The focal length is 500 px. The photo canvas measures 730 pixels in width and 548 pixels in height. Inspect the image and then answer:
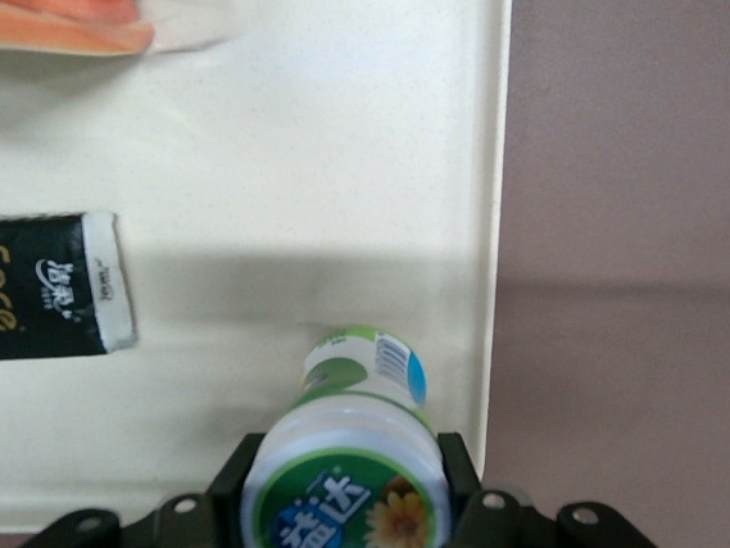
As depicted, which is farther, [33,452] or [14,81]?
[33,452]

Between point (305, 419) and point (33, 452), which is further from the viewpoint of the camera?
point (33, 452)

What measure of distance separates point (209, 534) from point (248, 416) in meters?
0.128

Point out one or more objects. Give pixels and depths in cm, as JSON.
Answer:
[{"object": "green gum", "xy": [348, 488], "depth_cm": 12.2}]

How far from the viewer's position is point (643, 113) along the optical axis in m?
0.194

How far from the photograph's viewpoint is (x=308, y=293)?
8.28 inches

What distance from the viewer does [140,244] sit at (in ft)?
0.682

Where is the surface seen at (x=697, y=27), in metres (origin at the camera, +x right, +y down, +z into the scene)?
(0.130, -0.096, 0.187)

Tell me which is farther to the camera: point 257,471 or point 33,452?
point 33,452

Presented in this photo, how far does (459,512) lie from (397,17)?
6.73 inches

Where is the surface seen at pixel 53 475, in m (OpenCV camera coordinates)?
(-0.143, 0.093, 0.230)

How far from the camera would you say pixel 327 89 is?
194 millimetres

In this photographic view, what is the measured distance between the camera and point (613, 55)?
0.190 m

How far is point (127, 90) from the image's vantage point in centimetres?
19.5

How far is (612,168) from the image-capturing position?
199mm

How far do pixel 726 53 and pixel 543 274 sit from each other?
112 mm

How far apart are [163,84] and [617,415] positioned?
0.240 m

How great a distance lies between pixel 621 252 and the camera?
20.6 centimetres
